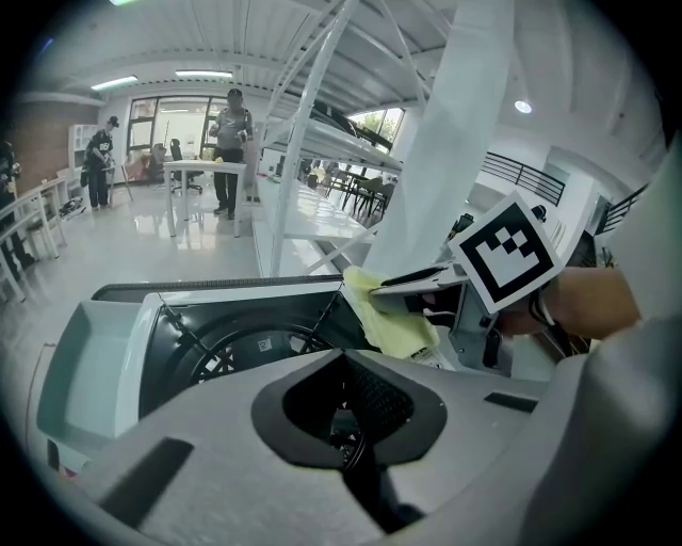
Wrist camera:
> Pixel (226,292) farther than pixel (247,360) by? Roughly is fine.
About 0.04 m.
> What's the distance from my viewpoint to pixel (419,143)? Roughly is fine.
About 0.50 m.
> is pixel (394,343) closer than 0.1 m to the camera
No.
> Checking: how far is pixel (292,204) from my camera right now? Roughly is fine.
About 1.00 m.
